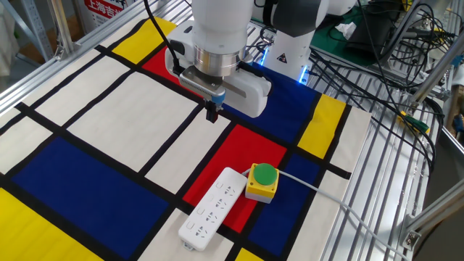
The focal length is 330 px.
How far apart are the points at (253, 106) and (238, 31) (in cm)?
13.8
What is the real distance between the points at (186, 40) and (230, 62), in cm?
7.7
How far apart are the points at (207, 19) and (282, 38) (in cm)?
60.2
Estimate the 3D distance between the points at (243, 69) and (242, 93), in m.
0.043
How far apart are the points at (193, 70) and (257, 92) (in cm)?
12.7
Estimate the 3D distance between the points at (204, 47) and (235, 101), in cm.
12.3
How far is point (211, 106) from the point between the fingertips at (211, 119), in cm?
5.4
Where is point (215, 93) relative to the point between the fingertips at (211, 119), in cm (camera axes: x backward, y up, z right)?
9.8, 4.3, 1.4
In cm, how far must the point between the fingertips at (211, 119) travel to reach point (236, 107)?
11.6
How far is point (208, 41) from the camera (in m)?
0.476
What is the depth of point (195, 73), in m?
0.581
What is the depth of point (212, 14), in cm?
43.4
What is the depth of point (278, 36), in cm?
101.9
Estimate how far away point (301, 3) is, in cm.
45.4
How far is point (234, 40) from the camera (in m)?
0.478
